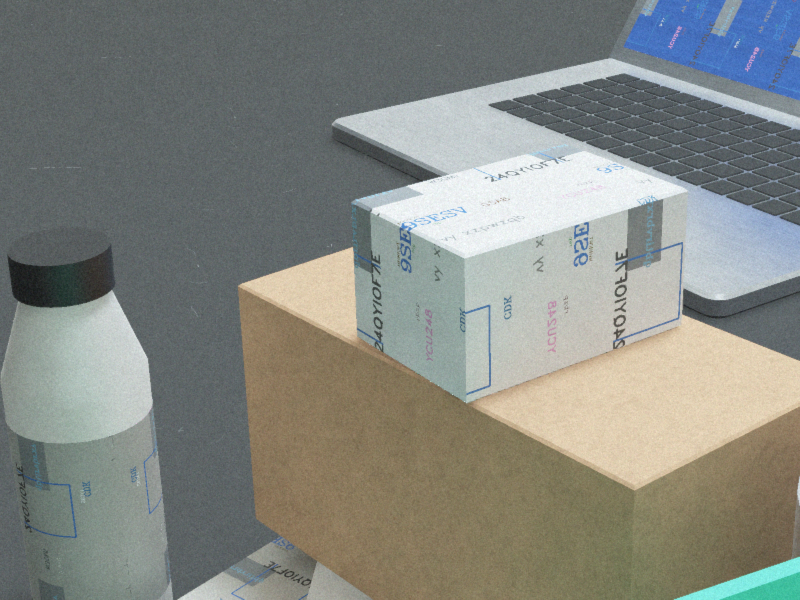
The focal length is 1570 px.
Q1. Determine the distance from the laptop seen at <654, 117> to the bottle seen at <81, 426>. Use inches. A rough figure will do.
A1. 22 in

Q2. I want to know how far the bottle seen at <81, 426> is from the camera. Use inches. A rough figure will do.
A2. 18 in

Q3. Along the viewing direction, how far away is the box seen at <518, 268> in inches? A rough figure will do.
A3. 16 in

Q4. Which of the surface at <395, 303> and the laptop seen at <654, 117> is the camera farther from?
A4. The laptop seen at <654, 117>

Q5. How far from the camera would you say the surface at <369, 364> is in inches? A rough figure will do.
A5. 17 in

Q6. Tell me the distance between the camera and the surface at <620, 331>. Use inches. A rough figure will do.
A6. 17 in

